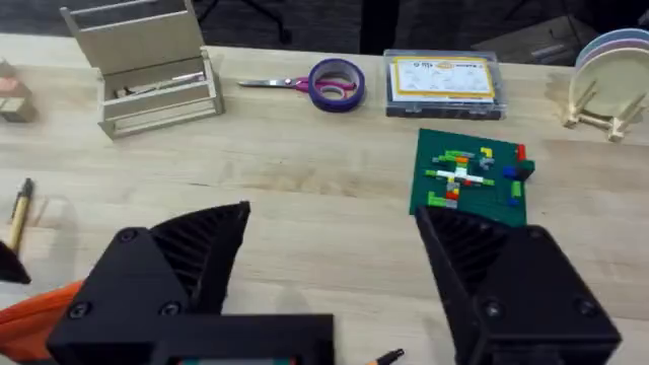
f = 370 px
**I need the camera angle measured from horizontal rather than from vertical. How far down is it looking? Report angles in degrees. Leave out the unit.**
58

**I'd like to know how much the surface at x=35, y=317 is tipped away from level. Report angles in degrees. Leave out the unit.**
49

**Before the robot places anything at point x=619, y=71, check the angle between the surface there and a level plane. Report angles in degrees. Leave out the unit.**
83

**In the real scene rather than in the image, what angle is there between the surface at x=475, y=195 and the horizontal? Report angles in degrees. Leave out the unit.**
3

